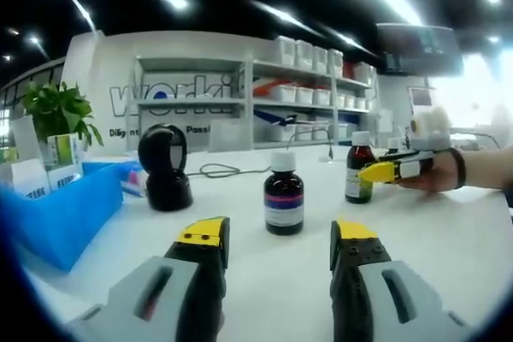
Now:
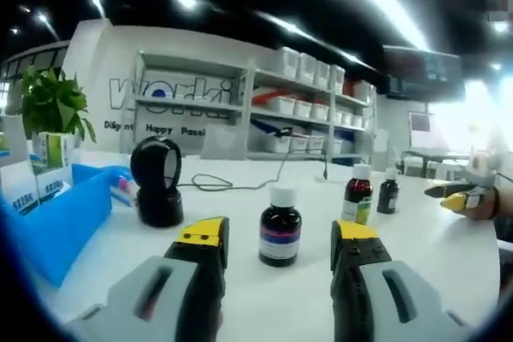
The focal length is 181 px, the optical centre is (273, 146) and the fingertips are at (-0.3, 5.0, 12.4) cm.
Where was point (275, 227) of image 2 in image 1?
[278, 193]
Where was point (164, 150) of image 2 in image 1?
[169, 134]
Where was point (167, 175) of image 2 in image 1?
[173, 160]
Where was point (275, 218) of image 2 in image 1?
[278, 183]
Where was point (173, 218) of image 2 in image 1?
[183, 201]
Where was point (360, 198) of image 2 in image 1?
[362, 165]
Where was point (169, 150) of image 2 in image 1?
[174, 134]
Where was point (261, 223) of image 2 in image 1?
[264, 192]
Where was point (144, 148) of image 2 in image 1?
[150, 136]
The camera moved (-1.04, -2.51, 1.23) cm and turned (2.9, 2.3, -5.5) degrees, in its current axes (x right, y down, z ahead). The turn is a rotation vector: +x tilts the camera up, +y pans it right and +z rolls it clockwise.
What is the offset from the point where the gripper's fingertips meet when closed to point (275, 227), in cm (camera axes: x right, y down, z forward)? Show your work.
Match in image 1: (278, 193)
Lens distortion: too large to triangulate
Depth ≈ 17.6 cm
Right of the camera ≈ 0.2 cm
Down from the camera ≈ 8.5 cm
From the fingertips = (right, down, depth) − fingertips = (0.2, 8.5, 17.6) − (-0.3, 5.0, 12.4) = (0.5, 3.5, 5.2) cm
Between the fingers? no
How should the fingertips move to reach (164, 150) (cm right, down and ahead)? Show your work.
Match in image 1: (169, 134)
Lens distortion: too large to triangulate
Depth ≈ 22.0 cm
Right of the camera ≈ -15.3 cm
Down from the camera ≈ 0.5 cm
From the fingertips = (right, down, depth) − fingertips = (-15.3, 0.5, 22.0) − (-0.3, 5.0, 12.4) = (-15.0, -4.5, 9.6) cm
Between the fingers? no
